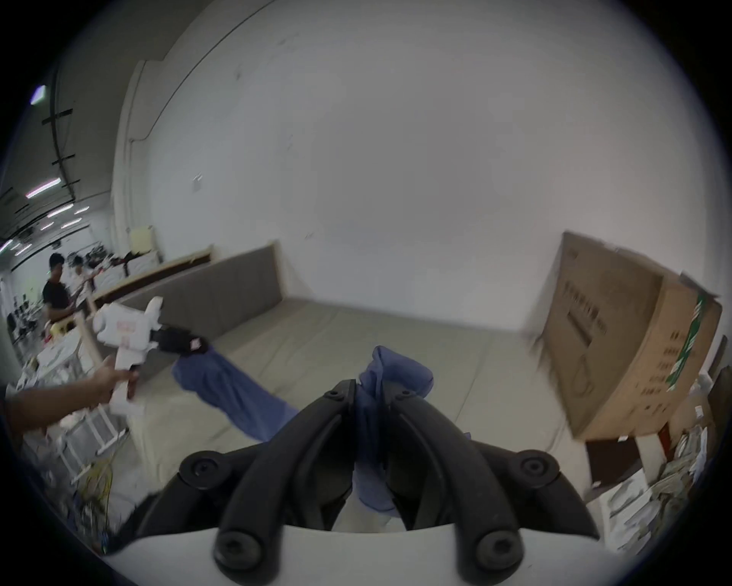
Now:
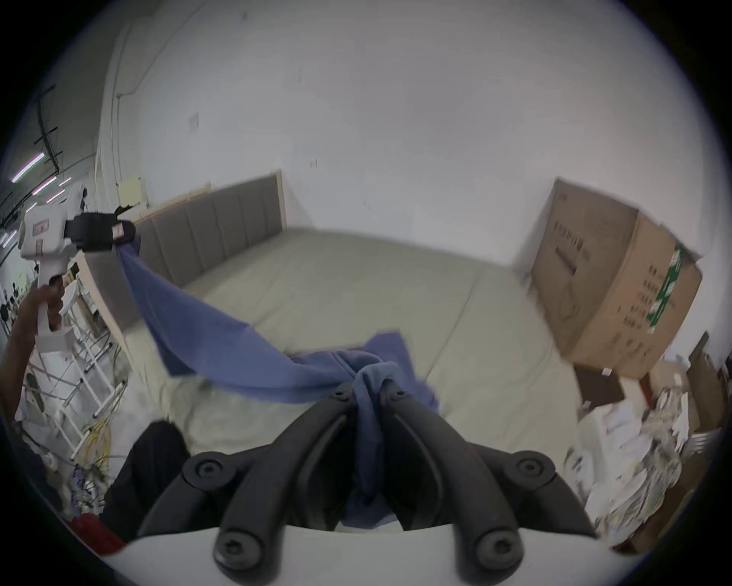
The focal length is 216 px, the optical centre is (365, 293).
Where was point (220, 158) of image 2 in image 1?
[222, 221]
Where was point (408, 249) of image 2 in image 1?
[410, 325]
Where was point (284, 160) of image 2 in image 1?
[280, 230]
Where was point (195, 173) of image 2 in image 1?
[200, 232]
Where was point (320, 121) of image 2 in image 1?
[314, 189]
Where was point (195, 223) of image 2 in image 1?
[191, 297]
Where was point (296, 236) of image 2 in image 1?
[295, 308]
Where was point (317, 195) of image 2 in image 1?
[315, 266]
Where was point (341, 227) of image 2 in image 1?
[340, 300]
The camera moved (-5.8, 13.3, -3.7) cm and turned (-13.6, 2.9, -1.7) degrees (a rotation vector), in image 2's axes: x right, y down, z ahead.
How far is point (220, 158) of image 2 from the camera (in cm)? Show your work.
In image 1: (222, 221)
Lens distortion: too large to triangulate
Depth by eye ~ 125.3 cm
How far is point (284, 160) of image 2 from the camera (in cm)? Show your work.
In image 1: (280, 230)
Lens distortion: too large to triangulate
Depth by eye ~ 110.6 cm
